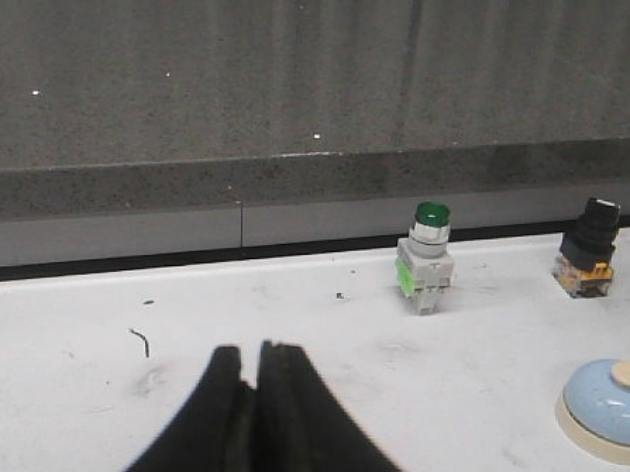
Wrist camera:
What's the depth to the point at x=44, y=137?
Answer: It's 20.7 inches away.
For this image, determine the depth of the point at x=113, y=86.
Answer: That's 24.7 inches.
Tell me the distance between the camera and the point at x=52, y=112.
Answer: 22.4 inches from the camera.
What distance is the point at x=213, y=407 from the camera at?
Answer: Around 3.8 inches.
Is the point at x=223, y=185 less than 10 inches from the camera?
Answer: no
